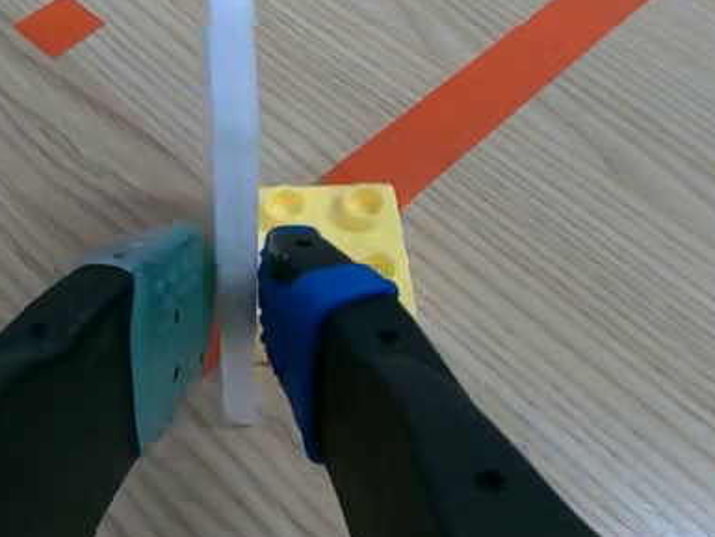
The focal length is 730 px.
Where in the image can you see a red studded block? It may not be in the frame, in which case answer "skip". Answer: skip
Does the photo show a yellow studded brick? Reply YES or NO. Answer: YES
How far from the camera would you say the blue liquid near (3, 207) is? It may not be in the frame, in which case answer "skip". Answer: skip
